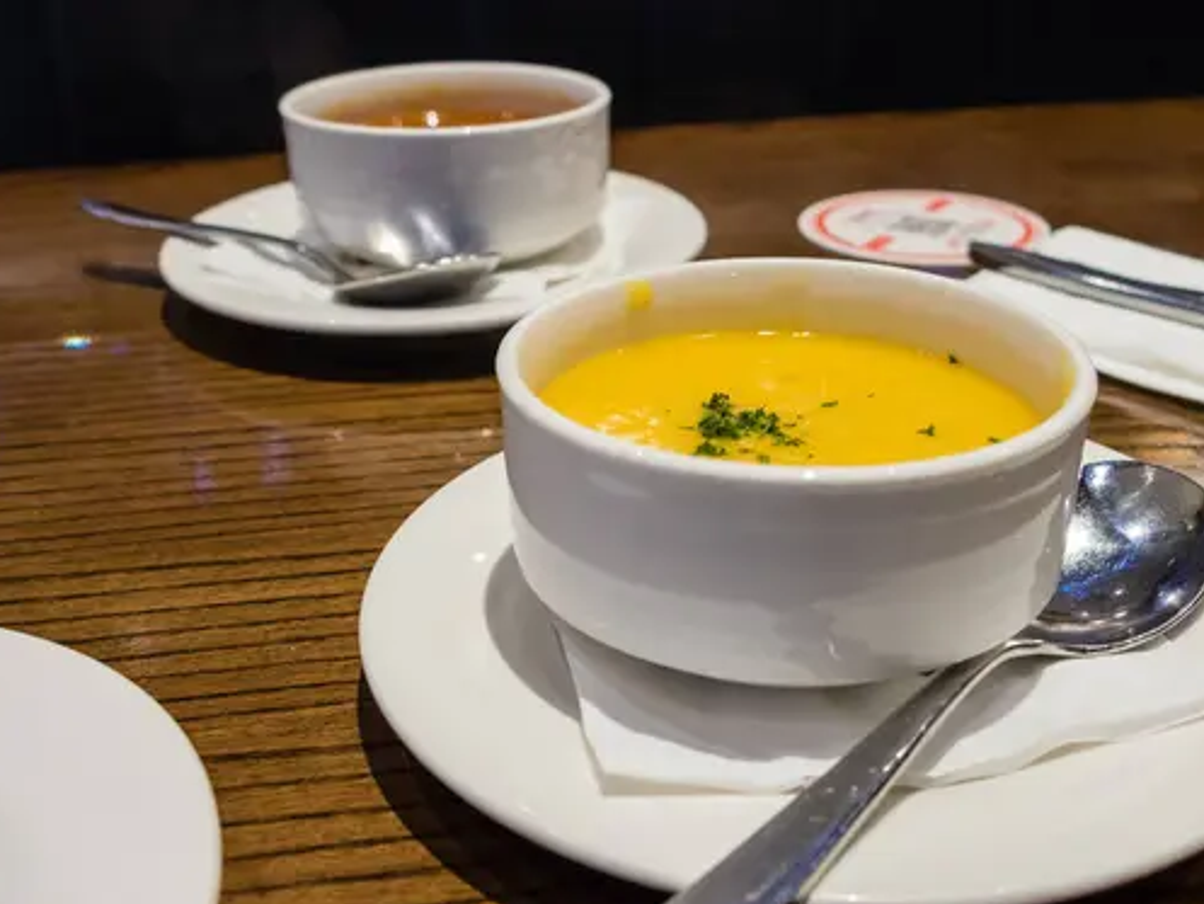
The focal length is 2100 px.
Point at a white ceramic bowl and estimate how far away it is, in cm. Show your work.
Pixel: (788, 522)
Edges: (512, 488), (1074, 488)
Span in pixels = 1074 − 512 = 562 px
Actual span ≈ 10.1 cm
Distance from the camera = focal length × actual span / span in pixels = 2100 × 10.1 / 562 = 37.7 cm
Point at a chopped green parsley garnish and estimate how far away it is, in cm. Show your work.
Pixel: (740, 425)
Edges: (698, 422), (803, 439)
Span in pixels = √((803 − 698)² + (439 − 422)²) = 106 px
Actual span ≈ 2.2 cm
Distance from the camera = focal length × actual span / span in pixels = 2100 × 2.2 / 106 = 43.6 cm
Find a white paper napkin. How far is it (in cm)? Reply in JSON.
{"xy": [829, 723], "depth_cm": 38.6}
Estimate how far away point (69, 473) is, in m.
0.53
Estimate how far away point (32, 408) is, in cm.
57.6
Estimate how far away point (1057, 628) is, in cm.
41.0
